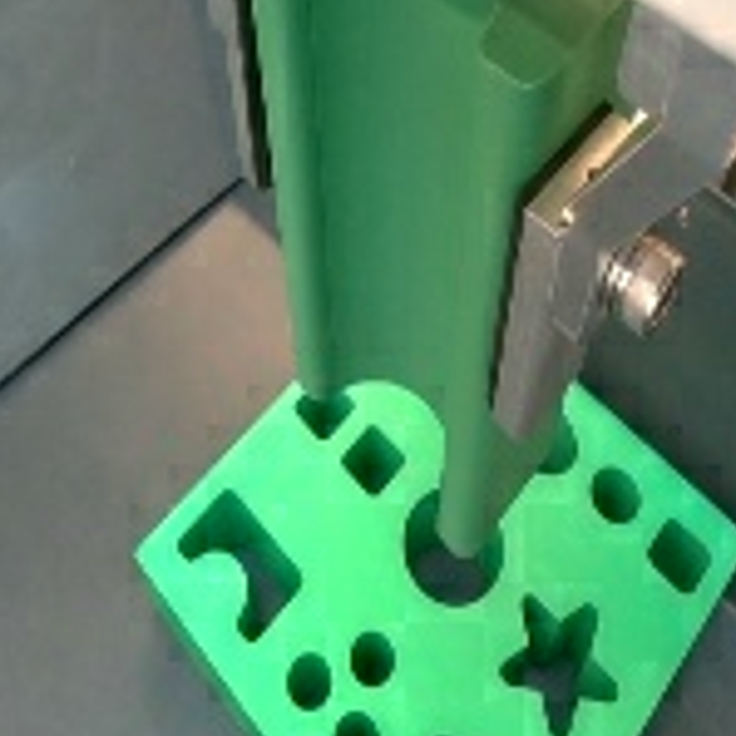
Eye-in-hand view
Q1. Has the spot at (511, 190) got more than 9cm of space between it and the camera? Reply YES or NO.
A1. YES.

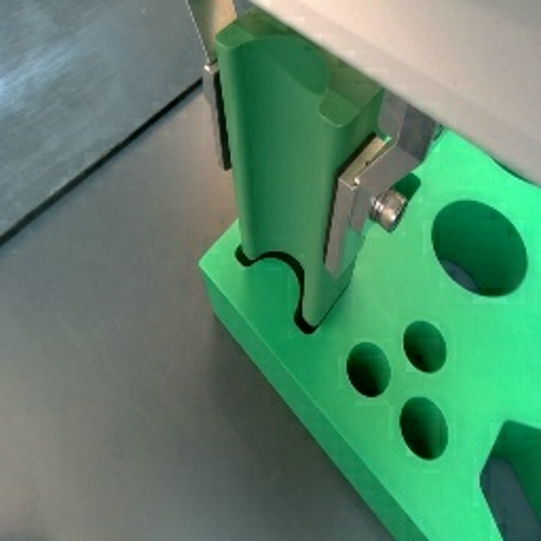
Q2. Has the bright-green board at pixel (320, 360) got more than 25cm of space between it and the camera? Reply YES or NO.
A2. NO.

